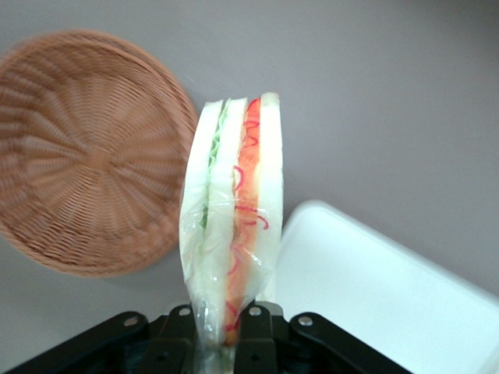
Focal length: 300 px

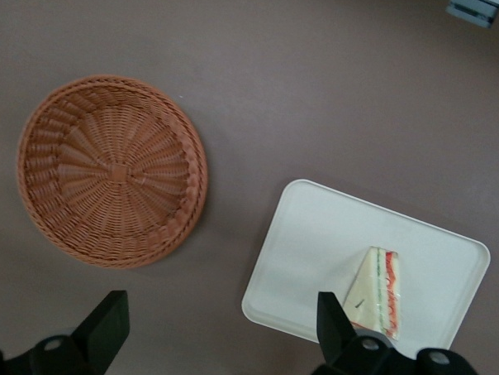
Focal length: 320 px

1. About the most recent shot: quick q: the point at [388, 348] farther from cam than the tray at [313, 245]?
no
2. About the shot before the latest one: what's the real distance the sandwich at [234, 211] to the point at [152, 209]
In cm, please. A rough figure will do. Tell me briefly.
About 30 cm, straight-line.
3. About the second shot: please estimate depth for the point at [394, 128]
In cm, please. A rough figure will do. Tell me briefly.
53 cm or so.
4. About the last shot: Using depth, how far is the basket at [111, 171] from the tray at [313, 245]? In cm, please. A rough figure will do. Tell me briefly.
Estimated: 36 cm.
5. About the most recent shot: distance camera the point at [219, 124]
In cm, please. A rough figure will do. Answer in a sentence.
That's 53 cm.
